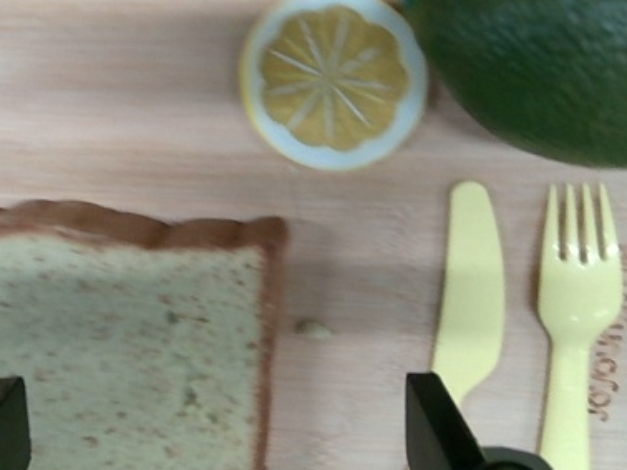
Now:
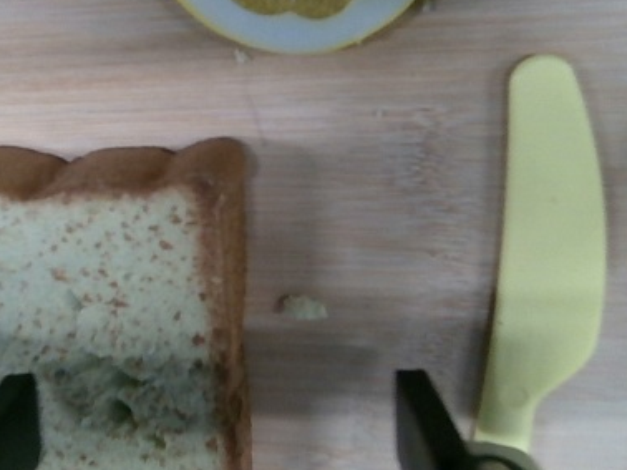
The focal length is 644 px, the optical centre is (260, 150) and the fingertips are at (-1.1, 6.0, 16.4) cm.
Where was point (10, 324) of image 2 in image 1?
[123, 332]
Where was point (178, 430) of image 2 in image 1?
[228, 410]
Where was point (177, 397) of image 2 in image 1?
[231, 386]
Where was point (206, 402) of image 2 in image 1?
[250, 390]
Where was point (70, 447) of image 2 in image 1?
[148, 423]
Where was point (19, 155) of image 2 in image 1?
[138, 219]
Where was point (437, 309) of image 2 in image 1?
[400, 334]
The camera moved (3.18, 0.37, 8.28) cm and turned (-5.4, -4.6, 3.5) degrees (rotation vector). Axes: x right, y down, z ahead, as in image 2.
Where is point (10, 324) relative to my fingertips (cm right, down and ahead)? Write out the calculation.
Match in image 1: (123, 332)
Lens distortion: small
Corrected for the turn = (123, 332) rotated by (5.4, 4.6, -3.5) degrees = (188, 272)
Shift in x = 188 − 10 = 178 px
Pixels from centre = 188 − 260 = -72 px
Depth = (focal length × move right − pixels from centre × move ahead) / shift = (644 × 3.18 − (-72) × 8.28) / 178 = (2047.92 − (-596.16)) / 178 = 2644.08 / 178 = 14.9 cm
Right of the camera = (x − centre x) × depth / focal length = (10 − 260) × 14.9 / 644 = -5.8 cm
Down from the camera = (y − centre y) × depth / focal length = (324 − 150) × 14.9 / 644 = 4.0 cm
From the fingertips = (right, down, depth) − fingertips = (-5.8, 4.0, 14.9) − (-1.1, 6.0, 16.4) = (-4.7, -2.0, -1.5) cm
Between the fingers? no
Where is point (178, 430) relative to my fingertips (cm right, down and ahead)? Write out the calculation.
Match in image 1: (228, 410)
Lens distortion: small
Corrected for the turn = (228, 410) rotated by (5.4, 4.6, -3.5) degrees = (294, 342)
Shift in x = 294 − 178 = 116 px
Pixels from centre = 294 − 260 = 34 px
Depth = (focal length × move right − pixels from centre × move ahead) / shift = (644 × 3.18 − 34 × 8.28) / 116 = (2047.92 − 281.52) / 116 = 1766.4 / 116 = 15.2 cm
Right of the camera = (x − centre x) × depth / focal length = (178 − 260) × 15.2 / 644 = -1.9 cm
Down from the camera = (y − centre y) × depth / focal length = (430 − 150) × 15.2 / 644 = 6.6 cm
From the fingertips = (right, down, depth) − fingertips = (-1.9, 6.6, 15.2) − (-1.1, 6.0, 16.4) = (-0.8, 0.6, -1.2) cm
Between the fingers? yes
